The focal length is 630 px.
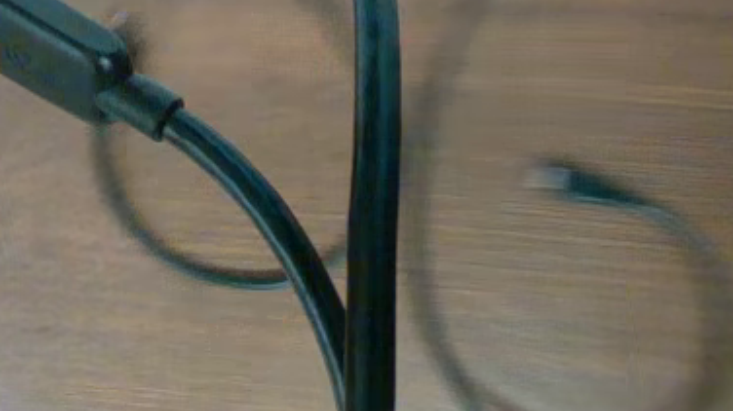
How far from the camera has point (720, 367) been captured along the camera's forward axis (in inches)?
12.33

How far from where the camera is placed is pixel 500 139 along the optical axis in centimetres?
32.6

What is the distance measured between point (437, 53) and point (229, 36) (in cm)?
10.8

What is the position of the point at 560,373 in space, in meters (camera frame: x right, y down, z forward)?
(0.097, 0.084, 0.312)

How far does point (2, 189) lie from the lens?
32.1 centimetres

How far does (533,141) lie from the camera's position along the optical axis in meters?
0.327

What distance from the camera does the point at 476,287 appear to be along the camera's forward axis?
1.040 ft

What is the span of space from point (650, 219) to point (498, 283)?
0.280 feet

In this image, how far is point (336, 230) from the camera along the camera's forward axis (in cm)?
32.0

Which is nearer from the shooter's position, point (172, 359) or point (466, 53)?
point (172, 359)

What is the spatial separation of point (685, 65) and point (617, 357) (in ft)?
0.514

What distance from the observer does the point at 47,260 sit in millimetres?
317

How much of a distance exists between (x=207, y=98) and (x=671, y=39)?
0.244 m

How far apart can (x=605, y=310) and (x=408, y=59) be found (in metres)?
0.163

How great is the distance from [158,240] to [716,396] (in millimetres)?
292

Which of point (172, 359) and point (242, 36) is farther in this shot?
point (242, 36)

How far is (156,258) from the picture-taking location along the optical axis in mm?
317

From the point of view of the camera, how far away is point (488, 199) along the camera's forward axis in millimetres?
323

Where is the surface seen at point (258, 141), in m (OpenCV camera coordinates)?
(-0.055, -0.032, 0.325)

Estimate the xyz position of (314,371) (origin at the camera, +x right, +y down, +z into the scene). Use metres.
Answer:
(-0.026, 0.082, 0.310)
